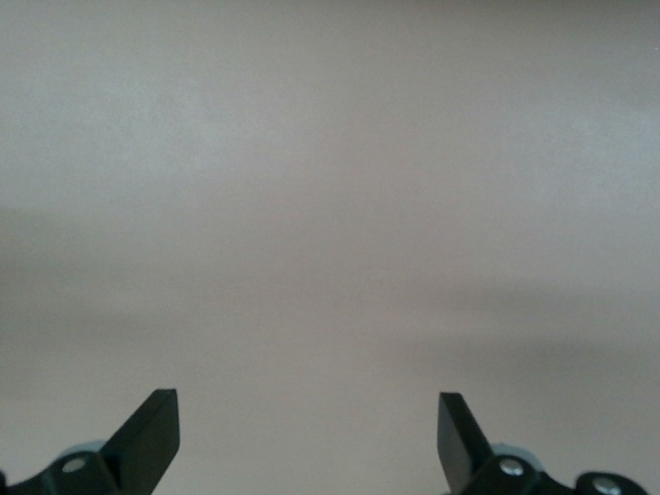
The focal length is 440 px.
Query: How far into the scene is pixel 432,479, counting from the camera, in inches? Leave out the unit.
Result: 23.0
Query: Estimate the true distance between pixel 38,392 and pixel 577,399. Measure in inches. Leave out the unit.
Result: 27.9
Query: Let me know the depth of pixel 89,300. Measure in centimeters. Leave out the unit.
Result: 58.0
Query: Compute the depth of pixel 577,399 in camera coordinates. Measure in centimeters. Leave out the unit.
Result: 56.2
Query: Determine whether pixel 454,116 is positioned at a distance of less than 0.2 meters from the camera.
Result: No
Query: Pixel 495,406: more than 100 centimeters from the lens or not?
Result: No
